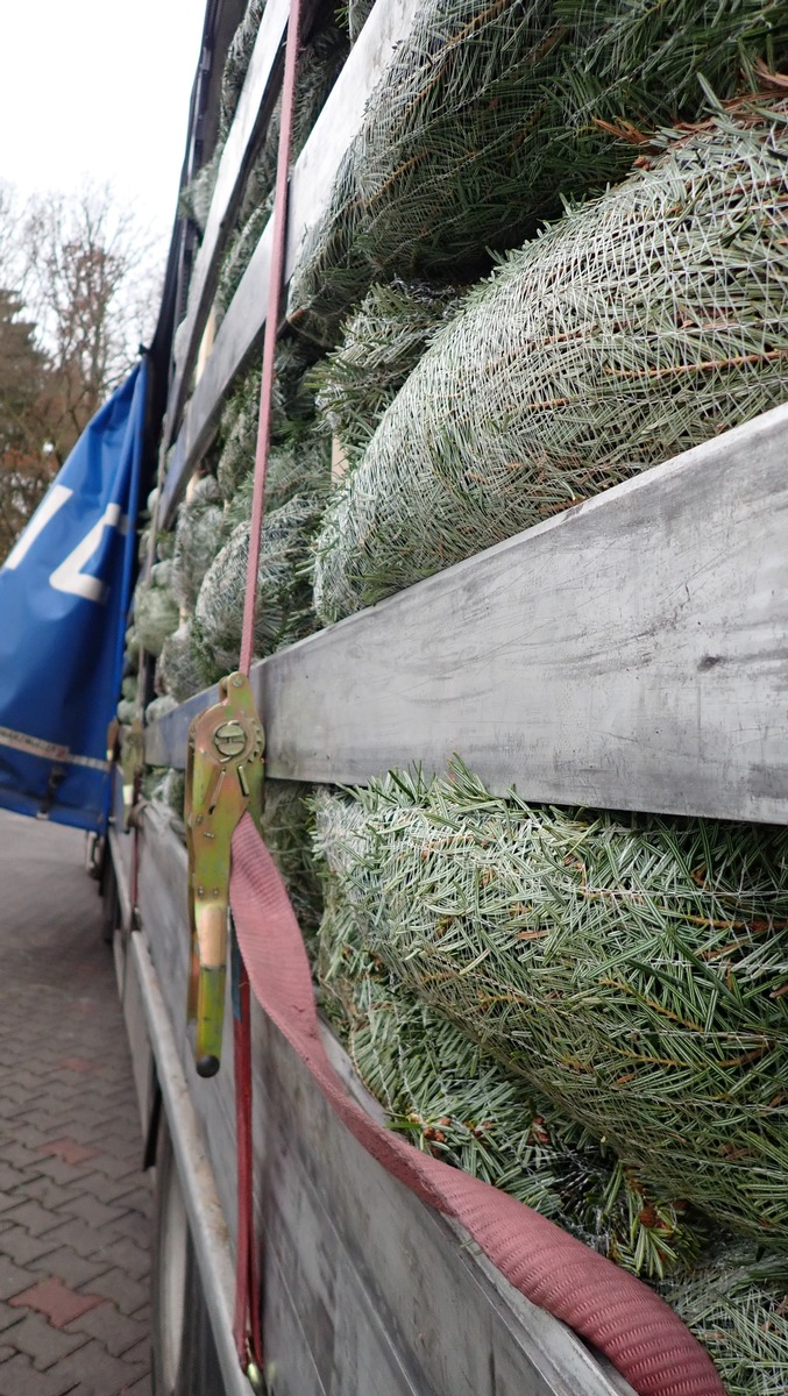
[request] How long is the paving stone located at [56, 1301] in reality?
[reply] 19.0 centimetres
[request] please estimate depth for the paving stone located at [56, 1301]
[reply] 300.5 centimetres
